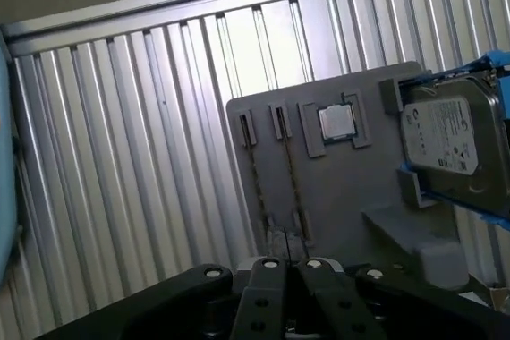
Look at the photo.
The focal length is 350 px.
Operator: Can you tell me which is farther away, the ram or the hard drive?
A. the ram B. the hard drive
Robot: A
Operator: Please work out how wide the small square chip is.
A. 53 mm B. 33 mm
Robot: B
Operator: Along the viewing direction, how far away is the grey holder?
A. 57 mm B. 197 mm C. 106 mm D. 367 mm
Robot: D
Operator: Range to the small square chip?
A. 229 mm B. 148 mm C. 354 mm
Robot: C
Operator: Let me check the distance from the grey holder at (349, 197) to the small square chip at (335, 121).
A. 39 mm B. 81 mm
Robot: B
